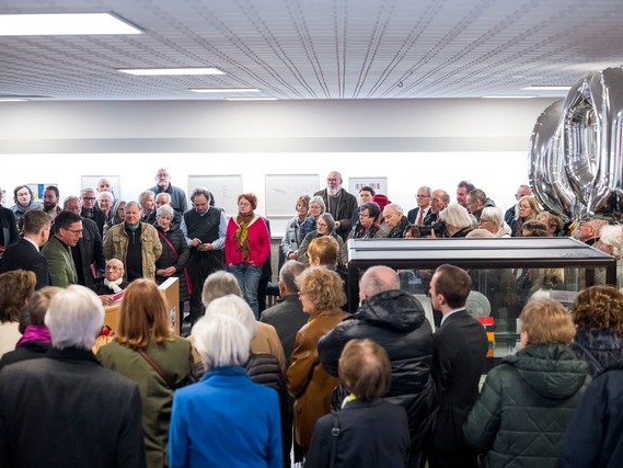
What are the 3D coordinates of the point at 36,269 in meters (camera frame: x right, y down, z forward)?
(-1.96, 0.25, 6.12)

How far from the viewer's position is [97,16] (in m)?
4.50

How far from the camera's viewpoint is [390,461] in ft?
11.3

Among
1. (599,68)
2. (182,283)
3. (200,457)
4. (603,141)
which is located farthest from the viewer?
(182,283)

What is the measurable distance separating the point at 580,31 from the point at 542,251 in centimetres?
137

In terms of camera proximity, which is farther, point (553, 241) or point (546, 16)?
point (553, 241)

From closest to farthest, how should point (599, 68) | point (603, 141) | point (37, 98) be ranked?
1. point (603, 141)
2. point (599, 68)
3. point (37, 98)

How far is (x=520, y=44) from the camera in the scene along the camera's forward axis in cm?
582

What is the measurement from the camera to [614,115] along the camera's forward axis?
4.36 metres

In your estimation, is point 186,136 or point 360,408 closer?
point 360,408

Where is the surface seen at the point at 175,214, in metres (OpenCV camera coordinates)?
(-1.69, -0.25, 10.67)

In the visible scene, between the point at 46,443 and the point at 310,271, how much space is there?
1.88 meters

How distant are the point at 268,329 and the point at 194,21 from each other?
5.68ft

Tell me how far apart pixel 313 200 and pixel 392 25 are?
4.94m

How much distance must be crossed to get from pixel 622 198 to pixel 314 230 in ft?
18.0

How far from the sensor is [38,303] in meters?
3.84

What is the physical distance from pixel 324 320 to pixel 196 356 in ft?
2.29

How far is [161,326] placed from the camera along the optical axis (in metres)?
3.97

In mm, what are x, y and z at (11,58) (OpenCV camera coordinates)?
(-2264, -1322, 6466)

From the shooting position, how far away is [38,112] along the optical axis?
44.6ft

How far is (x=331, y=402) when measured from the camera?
4.52m

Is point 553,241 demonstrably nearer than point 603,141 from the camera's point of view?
No

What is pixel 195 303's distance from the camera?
34.0ft
